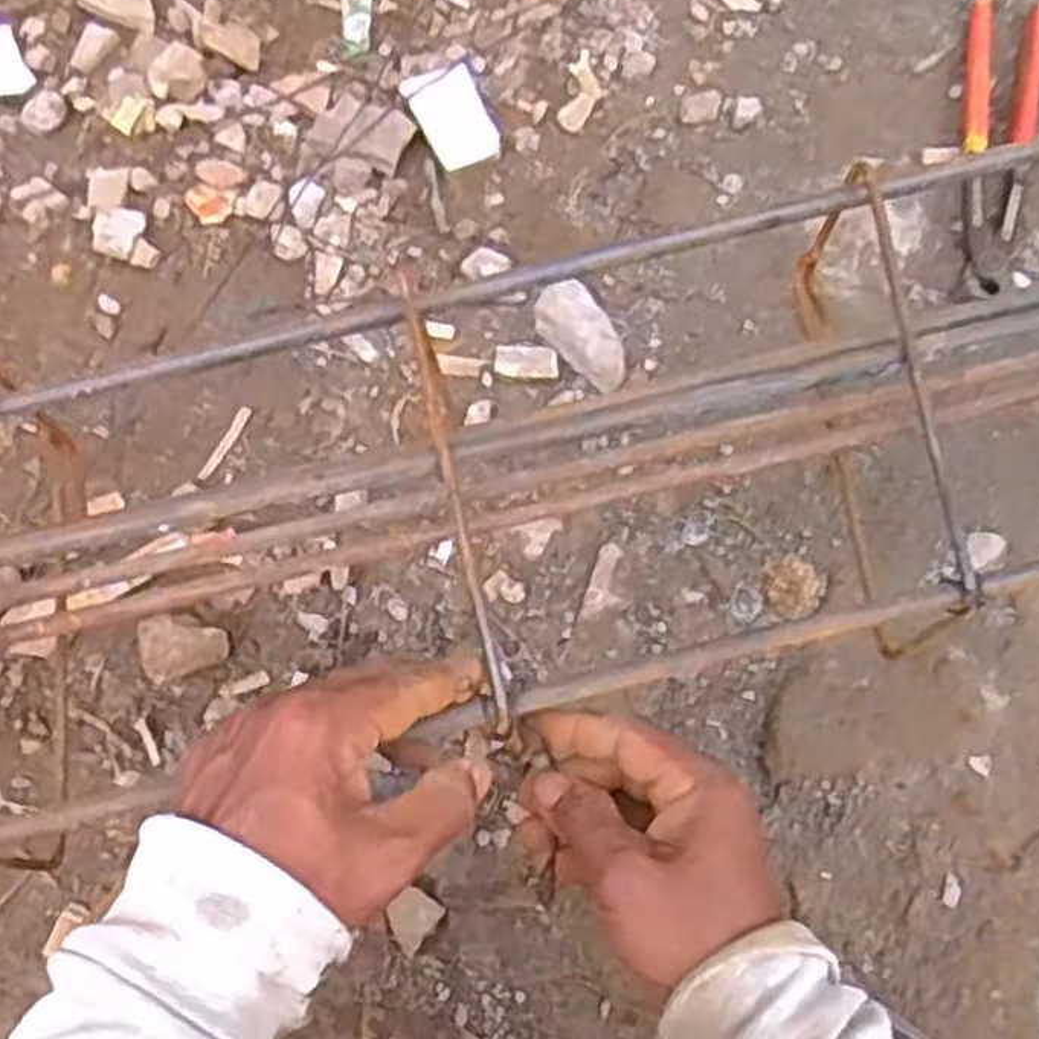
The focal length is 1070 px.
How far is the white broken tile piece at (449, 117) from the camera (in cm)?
69.2
